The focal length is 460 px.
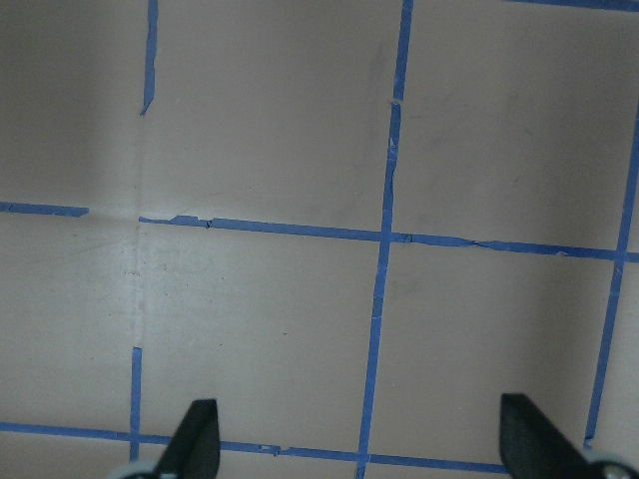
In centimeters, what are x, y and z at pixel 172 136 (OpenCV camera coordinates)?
(-14.8, -10.3, 46.1)

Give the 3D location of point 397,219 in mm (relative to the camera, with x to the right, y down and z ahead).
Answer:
(77, -21, 468)

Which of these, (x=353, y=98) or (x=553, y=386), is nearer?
(x=353, y=98)

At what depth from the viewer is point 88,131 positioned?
46.2cm

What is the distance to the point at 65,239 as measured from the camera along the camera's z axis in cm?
47.7

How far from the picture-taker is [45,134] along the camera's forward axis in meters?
0.464

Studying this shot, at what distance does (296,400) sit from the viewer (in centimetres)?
49.4

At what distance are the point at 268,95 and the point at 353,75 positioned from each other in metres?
0.086

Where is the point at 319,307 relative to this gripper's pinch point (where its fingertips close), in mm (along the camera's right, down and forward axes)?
(-14, 13, 321)

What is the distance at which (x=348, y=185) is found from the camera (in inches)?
18.28

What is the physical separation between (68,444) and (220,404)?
0.176 metres

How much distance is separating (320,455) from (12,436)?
34.0 cm

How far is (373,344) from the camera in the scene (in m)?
0.485

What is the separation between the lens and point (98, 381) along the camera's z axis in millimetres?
496

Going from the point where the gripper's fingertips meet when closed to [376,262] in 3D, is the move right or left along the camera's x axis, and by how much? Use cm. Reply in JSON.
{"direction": "right", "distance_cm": 4.5}

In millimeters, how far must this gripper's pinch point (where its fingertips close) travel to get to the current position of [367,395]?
351

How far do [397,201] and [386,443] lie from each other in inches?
10.24

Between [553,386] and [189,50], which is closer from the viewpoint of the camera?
[189,50]

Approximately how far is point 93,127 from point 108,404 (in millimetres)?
292

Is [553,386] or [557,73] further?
[553,386]

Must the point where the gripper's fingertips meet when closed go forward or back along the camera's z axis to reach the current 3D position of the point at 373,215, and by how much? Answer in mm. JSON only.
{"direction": "forward", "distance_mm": 307}

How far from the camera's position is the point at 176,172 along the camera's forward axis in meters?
0.466

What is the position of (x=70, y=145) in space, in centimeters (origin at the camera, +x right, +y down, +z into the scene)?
(-25.2, -9.5, 46.4)

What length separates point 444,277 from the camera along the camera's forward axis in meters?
0.474

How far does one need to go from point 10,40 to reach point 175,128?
182 mm
